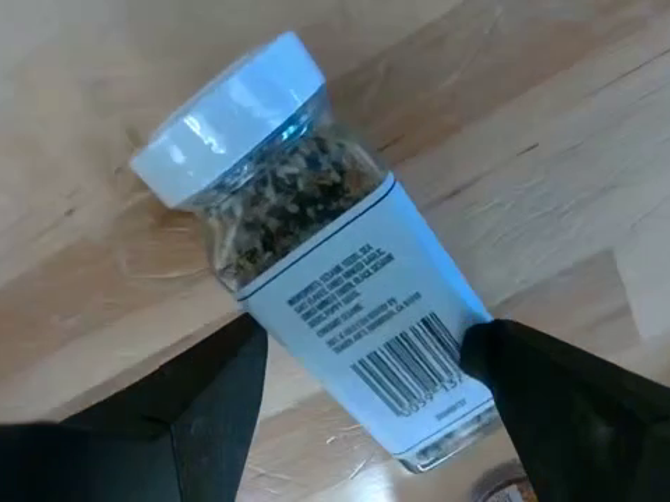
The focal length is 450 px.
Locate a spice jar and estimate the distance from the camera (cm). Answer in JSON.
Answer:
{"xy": [314, 265], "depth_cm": 8.9}

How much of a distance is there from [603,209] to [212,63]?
120 millimetres

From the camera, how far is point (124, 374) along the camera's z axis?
15.0cm

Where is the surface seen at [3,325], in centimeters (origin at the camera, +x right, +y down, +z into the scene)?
(-10.4, 2.4, 14.0)

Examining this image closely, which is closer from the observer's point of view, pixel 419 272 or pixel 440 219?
pixel 419 272

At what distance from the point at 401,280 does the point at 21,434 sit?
7.0 cm

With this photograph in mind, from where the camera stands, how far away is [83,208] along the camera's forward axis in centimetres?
12.7

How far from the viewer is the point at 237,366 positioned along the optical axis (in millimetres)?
81

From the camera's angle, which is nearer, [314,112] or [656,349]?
[314,112]

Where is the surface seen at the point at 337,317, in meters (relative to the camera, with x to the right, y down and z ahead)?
(0.000, 0.014, 0.095)

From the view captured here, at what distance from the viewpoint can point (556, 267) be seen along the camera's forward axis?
144 millimetres

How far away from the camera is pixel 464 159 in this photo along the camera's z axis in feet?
0.42

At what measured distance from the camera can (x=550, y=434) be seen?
0.255ft

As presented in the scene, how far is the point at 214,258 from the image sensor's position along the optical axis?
0.09m

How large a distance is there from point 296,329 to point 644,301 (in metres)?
0.13

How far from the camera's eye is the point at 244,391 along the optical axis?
0.09 metres

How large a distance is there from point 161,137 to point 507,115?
0.299 ft
